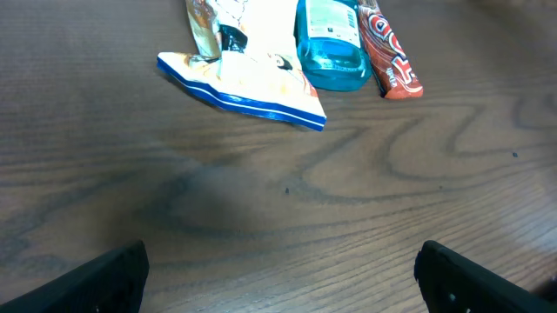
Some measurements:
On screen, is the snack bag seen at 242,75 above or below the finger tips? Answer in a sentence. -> In the picture, the snack bag seen at 242,75 is above the finger tips.
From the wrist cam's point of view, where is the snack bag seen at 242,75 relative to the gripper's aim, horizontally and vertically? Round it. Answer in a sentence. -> The in-plane displacement between the gripper axis and the snack bag seen at 242,75 amounts to 3 cm left and 3 cm up.
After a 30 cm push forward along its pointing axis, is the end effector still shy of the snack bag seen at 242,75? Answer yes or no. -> no
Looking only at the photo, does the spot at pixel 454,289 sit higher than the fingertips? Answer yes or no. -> No.
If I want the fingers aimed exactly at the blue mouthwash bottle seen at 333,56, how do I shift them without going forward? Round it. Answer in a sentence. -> The end effector points straight at the blue mouthwash bottle seen at 333,56 after shifting 5 cm right and 4 cm up.
